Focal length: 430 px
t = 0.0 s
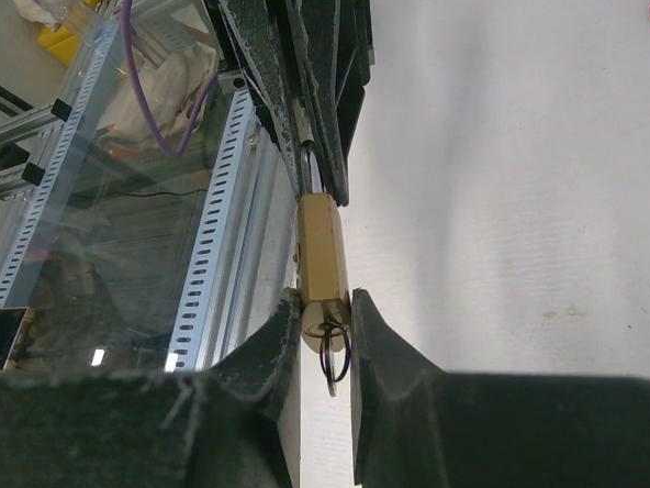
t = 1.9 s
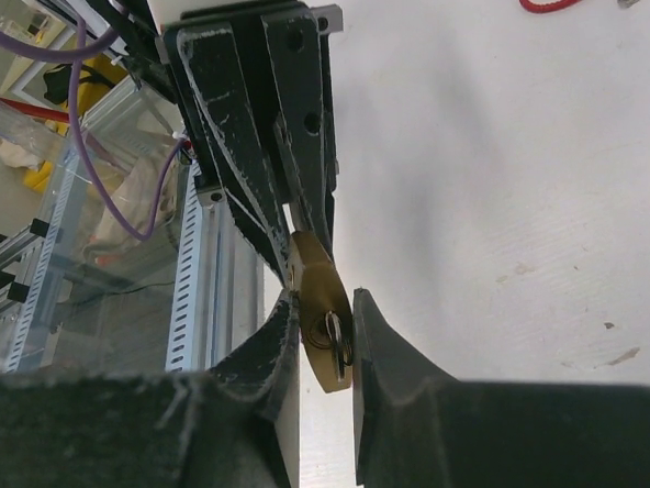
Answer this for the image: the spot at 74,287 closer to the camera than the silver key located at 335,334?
no

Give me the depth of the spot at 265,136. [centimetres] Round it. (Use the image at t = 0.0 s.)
45

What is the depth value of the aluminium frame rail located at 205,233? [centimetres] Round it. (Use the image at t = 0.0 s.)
43

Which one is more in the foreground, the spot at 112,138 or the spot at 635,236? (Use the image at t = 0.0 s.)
spot at 635,236

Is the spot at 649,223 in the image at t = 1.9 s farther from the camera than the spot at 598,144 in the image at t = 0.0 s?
no

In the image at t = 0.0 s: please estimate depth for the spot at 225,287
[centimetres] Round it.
39

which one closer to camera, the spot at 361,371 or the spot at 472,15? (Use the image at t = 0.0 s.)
spot at 361,371

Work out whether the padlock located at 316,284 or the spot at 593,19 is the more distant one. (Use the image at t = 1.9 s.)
spot at 593,19

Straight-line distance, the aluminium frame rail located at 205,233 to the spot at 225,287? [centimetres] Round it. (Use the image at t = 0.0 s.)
7

